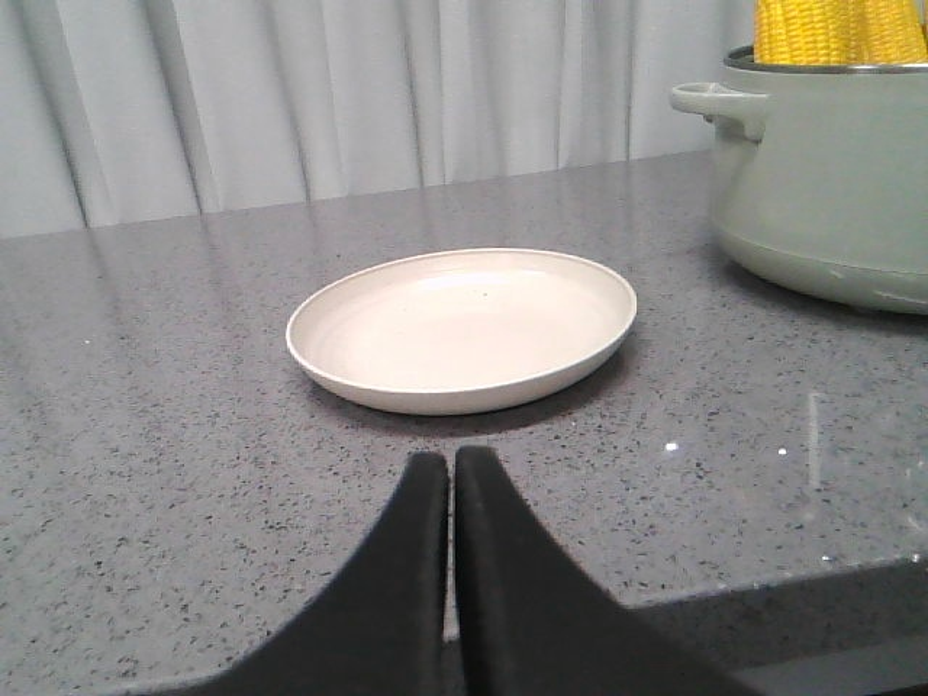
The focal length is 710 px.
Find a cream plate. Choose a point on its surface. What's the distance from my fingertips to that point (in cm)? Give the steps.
Where the fingertips would meet: at (446, 503), depth ≈ 12.0 cm
Cream plate: at (460, 328), depth ≈ 41.8 cm
Ahead = object depth - fingertip depth = 41.8 - 12.0 = 29.8 cm
Right of the fingertips ≈ 0.9 cm
Down from the fingertips ≈ -2.8 cm
Distance = √(ahead² + right² + down²) = √(29.8² + 0.9² + (-2.8)²) = 29.9 cm
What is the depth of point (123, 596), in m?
0.256
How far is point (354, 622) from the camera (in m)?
0.070
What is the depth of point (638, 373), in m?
0.357
